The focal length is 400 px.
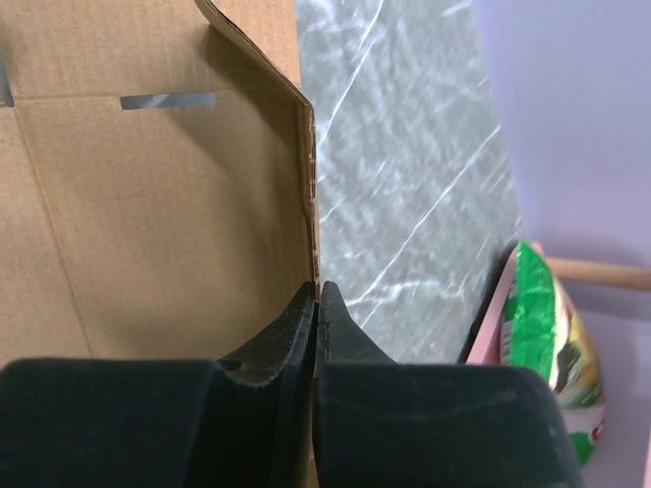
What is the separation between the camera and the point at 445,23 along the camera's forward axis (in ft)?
1.164

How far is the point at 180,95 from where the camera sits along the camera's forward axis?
0.148 meters

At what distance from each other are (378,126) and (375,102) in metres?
0.017

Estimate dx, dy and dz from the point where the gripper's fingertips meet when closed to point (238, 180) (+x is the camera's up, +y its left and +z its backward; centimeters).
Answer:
(4.3, 3.2, -0.9)

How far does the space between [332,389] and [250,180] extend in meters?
0.136

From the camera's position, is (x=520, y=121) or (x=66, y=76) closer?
(x=66, y=76)

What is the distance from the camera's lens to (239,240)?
16.6 centimetres

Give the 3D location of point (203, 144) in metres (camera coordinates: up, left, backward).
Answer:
(0.037, 0.050, -0.153)

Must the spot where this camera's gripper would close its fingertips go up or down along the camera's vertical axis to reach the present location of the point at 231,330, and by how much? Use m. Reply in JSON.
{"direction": "down", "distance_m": 0.021}

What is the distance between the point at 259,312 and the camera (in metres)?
0.176

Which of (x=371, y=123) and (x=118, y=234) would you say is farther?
(x=371, y=123)

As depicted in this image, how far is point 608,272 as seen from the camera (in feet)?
1.722

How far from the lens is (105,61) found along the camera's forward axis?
5.47 inches

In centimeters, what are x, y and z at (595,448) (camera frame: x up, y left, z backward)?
(-27.2, -34.4, -52.0)

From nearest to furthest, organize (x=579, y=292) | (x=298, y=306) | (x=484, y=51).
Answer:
1. (x=298, y=306)
2. (x=484, y=51)
3. (x=579, y=292)

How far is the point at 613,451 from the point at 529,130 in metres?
0.436

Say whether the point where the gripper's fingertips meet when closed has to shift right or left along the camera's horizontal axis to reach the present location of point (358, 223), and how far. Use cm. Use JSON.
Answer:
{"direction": "right", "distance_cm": 2.4}

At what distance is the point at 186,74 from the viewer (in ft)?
0.479

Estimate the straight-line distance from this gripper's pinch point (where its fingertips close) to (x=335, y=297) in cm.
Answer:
2.6

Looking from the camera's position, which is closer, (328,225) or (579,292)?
(328,225)

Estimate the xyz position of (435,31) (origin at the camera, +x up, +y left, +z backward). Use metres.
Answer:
(0.182, -0.089, -0.344)

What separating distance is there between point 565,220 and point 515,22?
29.7 centimetres

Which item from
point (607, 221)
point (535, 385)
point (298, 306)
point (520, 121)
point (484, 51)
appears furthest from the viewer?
point (607, 221)

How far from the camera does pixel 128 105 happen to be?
0.144 meters

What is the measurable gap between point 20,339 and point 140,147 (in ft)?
0.268

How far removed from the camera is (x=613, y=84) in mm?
401

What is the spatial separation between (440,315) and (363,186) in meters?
0.192
